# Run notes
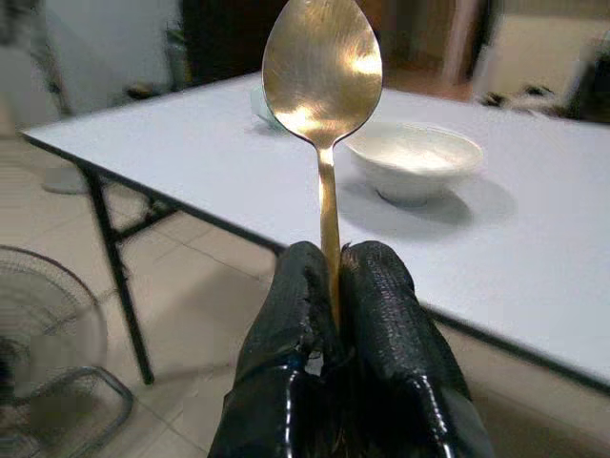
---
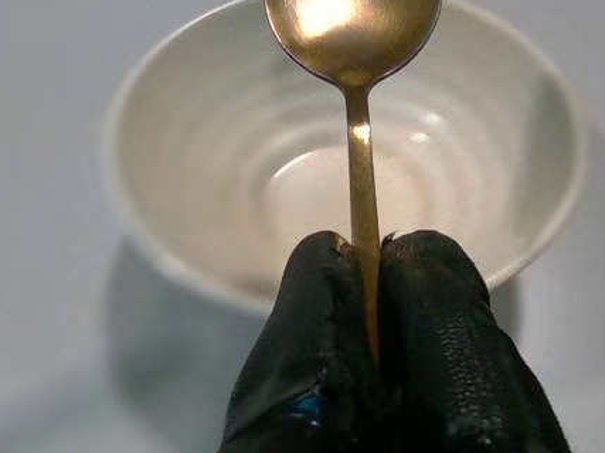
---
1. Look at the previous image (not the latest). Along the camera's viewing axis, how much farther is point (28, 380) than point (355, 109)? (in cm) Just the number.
65.8
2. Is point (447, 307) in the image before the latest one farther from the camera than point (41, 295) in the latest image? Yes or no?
yes
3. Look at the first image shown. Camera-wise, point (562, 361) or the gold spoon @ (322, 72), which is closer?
gold spoon @ (322, 72)
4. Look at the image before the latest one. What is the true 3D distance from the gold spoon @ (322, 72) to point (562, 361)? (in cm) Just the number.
24.4
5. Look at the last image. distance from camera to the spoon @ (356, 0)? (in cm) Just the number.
12.3
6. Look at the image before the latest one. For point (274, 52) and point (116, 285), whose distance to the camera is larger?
point (116, 285)
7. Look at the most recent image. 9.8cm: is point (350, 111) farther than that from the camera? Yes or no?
yes
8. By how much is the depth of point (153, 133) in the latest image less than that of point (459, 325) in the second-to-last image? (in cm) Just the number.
7.0
